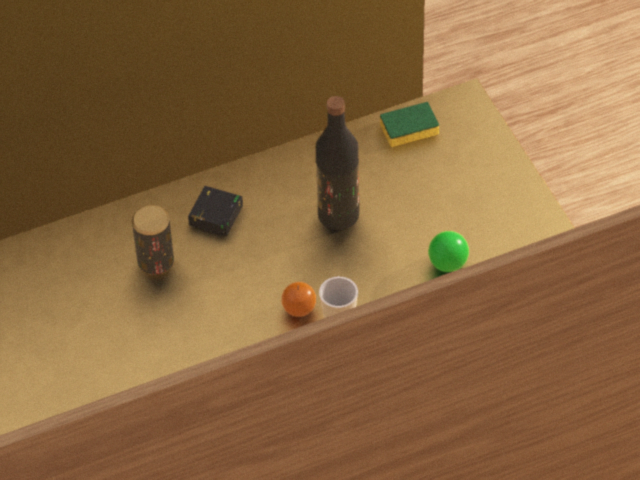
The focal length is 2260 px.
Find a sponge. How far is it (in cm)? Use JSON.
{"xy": [409, 124], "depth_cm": 419.6}
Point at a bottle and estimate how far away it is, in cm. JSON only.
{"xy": [337, 170], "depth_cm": 395.0}
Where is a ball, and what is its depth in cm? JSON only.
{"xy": [448, 251], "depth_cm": 396.1}
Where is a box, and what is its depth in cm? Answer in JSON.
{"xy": [215, 210], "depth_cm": 407.8}
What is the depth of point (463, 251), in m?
3.971
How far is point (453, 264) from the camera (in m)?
3.970
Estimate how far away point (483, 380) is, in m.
3.580
